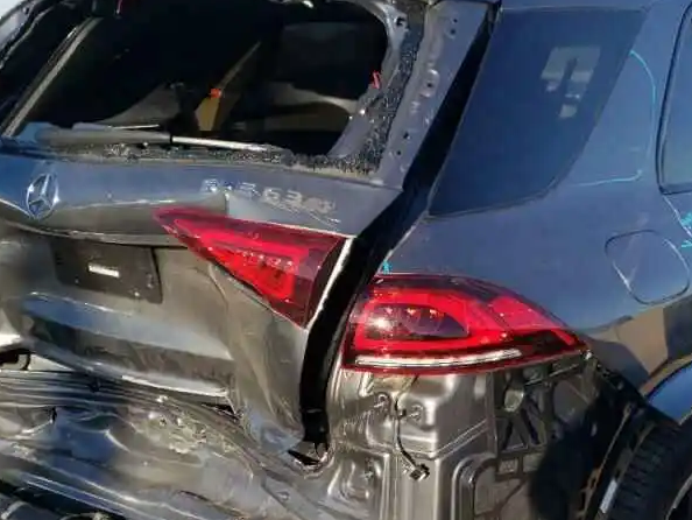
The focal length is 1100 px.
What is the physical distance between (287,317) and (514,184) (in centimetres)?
57

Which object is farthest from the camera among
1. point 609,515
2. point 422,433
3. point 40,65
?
point 40,65

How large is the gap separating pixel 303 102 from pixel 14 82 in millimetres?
756

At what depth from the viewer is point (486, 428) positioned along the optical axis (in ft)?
6.50

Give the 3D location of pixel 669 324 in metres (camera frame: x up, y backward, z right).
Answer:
(-0.15, -2.48, 0.74)

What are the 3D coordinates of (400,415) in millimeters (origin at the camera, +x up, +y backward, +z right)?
(-280, -1963, 98)

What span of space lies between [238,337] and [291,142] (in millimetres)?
861

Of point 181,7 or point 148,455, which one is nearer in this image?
point 148,455

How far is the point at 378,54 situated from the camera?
114 inches

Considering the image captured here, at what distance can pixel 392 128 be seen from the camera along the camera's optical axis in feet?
6.99

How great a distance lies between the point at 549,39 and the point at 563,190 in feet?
1.17

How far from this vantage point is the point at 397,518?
1967mm

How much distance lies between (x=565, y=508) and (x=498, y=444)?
279mm

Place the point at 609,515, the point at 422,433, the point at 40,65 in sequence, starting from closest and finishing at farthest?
the point at 422,433, the point at 609,515, the point at 40,65

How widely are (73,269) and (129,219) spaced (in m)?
0.30

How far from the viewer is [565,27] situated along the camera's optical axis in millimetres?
2505

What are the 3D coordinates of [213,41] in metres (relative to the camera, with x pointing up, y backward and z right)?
(0.62, -3.24, -0.37)

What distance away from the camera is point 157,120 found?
3173 mm

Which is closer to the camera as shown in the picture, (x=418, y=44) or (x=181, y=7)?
(x=418, y=44)

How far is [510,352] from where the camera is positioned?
6.61 ft

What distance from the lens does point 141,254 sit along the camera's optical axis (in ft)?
7.53

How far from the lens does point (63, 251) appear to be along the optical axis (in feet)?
7.92

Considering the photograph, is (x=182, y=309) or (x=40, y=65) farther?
(x=40, y=65)
